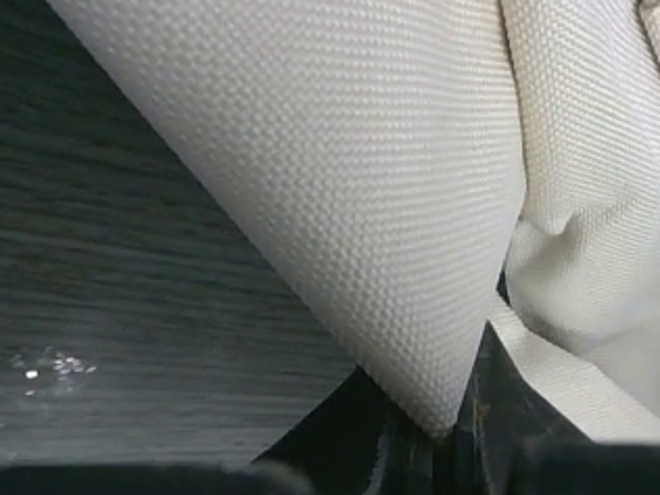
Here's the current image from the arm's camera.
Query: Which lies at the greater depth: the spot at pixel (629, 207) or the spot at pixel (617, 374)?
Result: spot at pixel (617, 374)
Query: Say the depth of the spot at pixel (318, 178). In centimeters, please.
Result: 9.4
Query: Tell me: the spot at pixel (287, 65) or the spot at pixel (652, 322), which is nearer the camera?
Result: spot at pixel (287, 65)
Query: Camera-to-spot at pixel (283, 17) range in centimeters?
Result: 8.7
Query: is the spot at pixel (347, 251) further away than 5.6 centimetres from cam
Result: Yep.
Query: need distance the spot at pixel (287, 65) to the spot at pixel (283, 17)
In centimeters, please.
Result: 0.5
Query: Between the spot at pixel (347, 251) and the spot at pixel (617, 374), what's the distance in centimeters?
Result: 12.7
